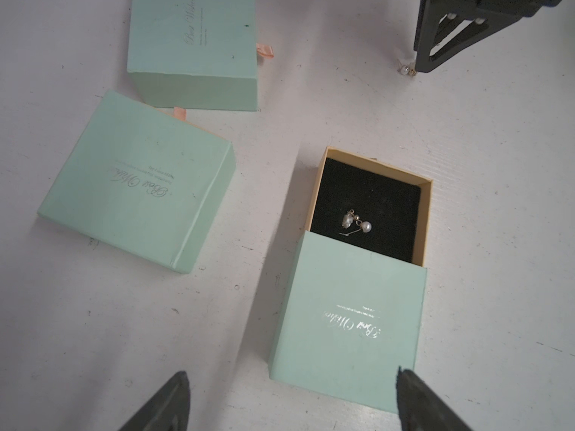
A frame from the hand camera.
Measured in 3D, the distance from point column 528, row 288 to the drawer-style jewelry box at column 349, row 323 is 18.2 cm.
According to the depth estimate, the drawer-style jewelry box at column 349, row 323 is 16.8 cm from the camera.
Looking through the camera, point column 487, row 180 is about 25.1 cm away.
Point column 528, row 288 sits 23.5 cm from the camera.
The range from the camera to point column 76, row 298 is 16.9 cm.
